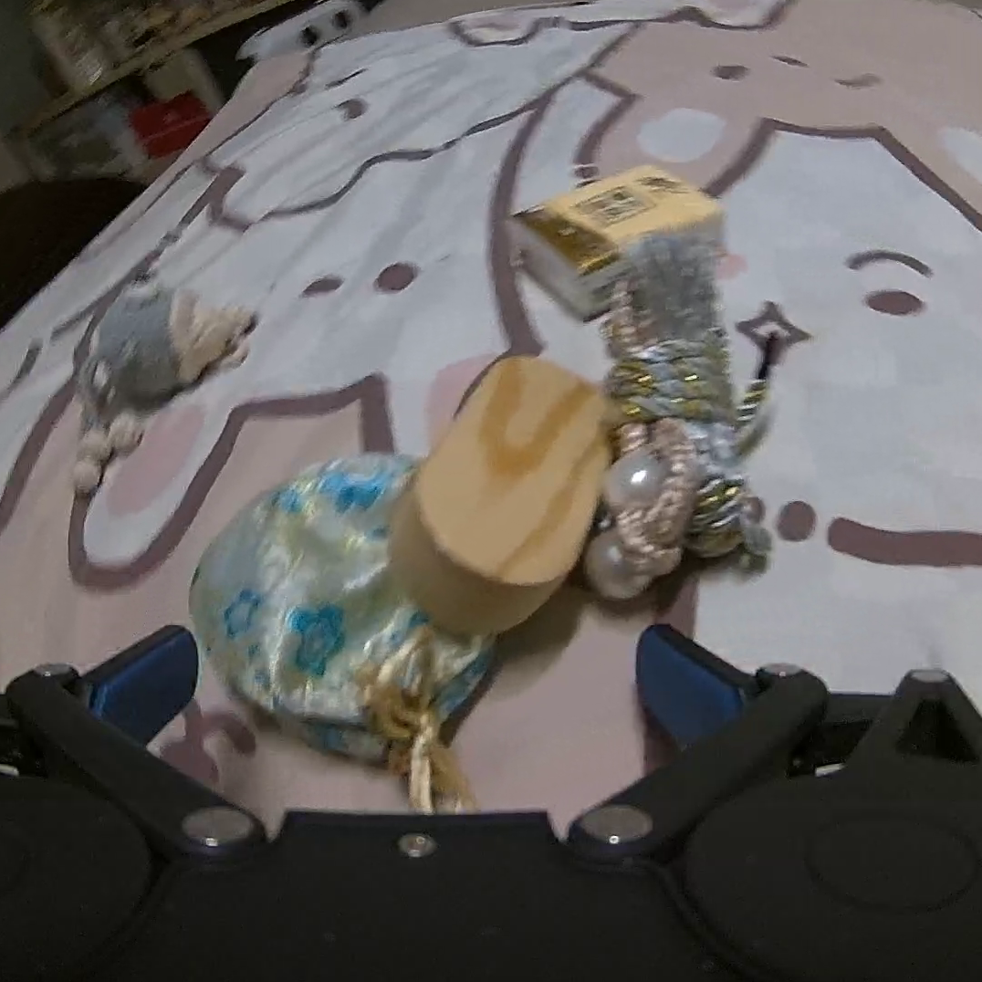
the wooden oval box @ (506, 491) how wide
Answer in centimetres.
4.4cm
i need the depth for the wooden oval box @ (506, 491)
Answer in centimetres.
16.4cm
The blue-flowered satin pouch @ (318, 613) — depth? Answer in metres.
0.170m
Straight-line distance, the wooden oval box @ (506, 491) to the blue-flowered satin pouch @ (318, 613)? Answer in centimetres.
5.7cm
